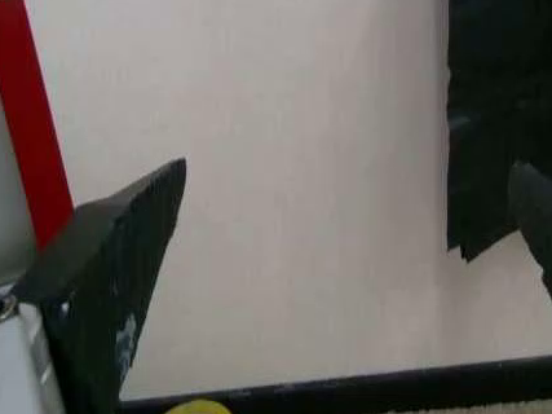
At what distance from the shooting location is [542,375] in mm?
559

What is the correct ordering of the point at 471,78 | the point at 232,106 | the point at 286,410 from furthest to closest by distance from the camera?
the point at 286,410
the point at 232,106
the point at 471,78

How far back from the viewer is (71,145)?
542 millimetres

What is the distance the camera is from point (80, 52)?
0.507 meters

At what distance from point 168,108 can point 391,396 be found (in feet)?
1.381

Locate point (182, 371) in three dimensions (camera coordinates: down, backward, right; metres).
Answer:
(0.176, -0.622, -0.130)

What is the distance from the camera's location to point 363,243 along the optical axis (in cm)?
53.7

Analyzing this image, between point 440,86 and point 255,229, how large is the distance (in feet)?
0.867

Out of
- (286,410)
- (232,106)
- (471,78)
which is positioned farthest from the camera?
(286,410)

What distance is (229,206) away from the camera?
54.2 centimetres

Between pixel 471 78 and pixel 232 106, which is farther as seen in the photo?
pixel 232 106

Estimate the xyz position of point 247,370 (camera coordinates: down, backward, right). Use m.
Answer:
(0.173, -0.610, -0.037)

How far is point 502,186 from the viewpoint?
442mm

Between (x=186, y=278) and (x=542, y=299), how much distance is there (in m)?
0.478

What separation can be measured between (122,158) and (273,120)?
19.5 centimetres

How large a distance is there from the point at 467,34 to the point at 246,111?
255 millimetres

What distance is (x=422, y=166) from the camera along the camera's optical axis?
0.500 metres

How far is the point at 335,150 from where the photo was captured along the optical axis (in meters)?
0.506

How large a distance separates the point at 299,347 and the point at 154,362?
8.21 inches

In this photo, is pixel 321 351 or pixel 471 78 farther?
pixel 321 351

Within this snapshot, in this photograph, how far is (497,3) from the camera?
15.29 inches

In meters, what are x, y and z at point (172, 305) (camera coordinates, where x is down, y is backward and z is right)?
(0.100, -0.592, -0.138)
